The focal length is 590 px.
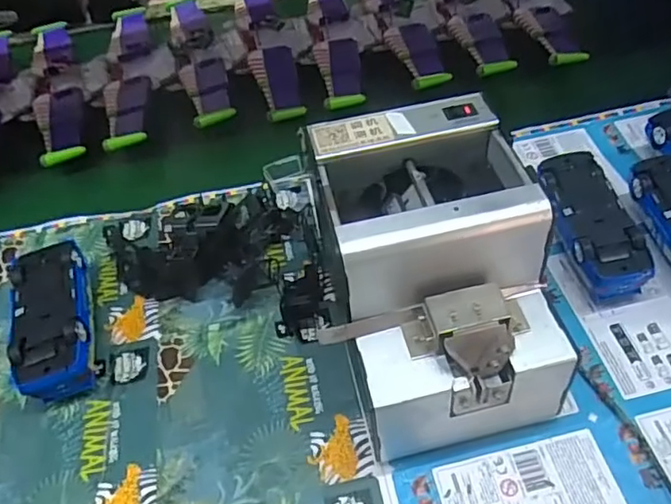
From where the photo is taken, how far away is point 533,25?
69.0 cm

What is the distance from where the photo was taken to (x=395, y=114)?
38.6cm

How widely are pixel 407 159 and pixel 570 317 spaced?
0.182 m

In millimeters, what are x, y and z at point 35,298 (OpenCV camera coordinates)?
(-226, 35, 456)

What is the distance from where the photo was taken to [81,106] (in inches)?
26.16

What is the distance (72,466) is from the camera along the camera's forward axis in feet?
1.327

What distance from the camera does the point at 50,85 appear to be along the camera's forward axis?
2.323 ft

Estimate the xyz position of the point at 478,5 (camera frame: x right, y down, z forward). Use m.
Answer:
(0.182, -0.313, 0.737)

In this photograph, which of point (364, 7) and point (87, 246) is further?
point (364, 7)

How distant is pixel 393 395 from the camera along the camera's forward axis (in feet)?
1.073

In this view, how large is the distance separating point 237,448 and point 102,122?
408mm

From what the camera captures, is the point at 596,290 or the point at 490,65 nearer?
the point at 596,290

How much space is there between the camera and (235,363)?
0.444 meters

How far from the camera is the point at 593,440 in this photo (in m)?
0.376

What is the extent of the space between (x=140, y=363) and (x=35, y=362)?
0.231 feet

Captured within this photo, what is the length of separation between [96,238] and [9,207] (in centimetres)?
15.5

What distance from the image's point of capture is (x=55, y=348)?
42.0cm

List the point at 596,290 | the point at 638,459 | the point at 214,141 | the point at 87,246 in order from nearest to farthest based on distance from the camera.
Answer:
the point at 638,459 → the point at 596,290 → the point at 87,246 → the point at 214,141

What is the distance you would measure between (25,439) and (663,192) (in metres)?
0.513

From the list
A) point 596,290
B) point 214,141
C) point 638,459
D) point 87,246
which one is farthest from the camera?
point 214,141

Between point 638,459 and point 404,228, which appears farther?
point 638,459

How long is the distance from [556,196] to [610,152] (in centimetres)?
13.8

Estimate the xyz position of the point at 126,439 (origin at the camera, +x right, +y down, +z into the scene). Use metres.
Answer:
(-0.144, 0.129, 0.414)
